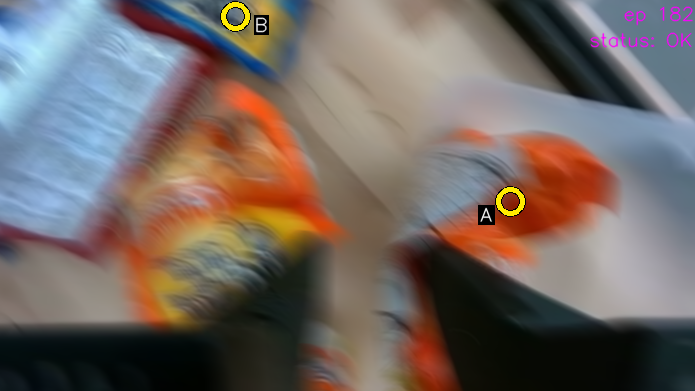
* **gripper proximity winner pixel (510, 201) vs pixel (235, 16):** pixel (510, 201)
